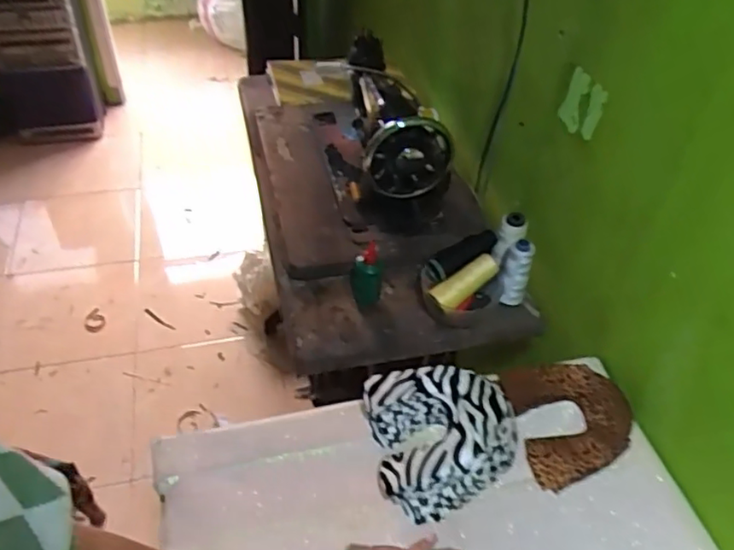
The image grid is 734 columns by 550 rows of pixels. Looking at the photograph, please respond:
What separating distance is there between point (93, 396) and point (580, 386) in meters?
1.290

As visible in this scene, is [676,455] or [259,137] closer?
[676,455]

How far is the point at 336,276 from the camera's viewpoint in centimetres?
97.7

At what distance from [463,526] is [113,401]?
1195mm

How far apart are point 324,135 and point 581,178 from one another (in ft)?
1.705

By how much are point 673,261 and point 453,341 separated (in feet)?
1.061

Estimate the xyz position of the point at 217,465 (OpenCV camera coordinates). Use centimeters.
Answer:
(-17.9, 22.7, 73.8)

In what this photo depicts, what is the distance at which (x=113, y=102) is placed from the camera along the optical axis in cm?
242.2

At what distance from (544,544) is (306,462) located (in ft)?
0.953

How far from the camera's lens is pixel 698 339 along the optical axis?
721mm

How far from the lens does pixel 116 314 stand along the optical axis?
1.808 m

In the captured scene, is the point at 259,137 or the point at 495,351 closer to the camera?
the point at 495,351

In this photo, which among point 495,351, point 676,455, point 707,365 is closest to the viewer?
point 707,365

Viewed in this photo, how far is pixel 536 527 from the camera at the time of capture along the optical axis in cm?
72.0

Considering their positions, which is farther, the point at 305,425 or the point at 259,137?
the point at 259,137

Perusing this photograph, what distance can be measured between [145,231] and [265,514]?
1.682 metres

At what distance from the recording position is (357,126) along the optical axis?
1.233m

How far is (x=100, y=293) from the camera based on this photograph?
184.4cm

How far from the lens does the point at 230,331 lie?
1817 mm

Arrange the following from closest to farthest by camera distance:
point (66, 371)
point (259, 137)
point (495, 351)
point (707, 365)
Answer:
point (707, 365) → point (495, 351) → point (259, 137) → point (66, 371)

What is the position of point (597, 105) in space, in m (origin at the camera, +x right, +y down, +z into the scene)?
(0.310, -0.228, 0.833)

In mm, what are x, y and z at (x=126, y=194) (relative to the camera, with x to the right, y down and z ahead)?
(-850, -285, 2192)

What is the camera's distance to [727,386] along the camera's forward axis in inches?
26.72
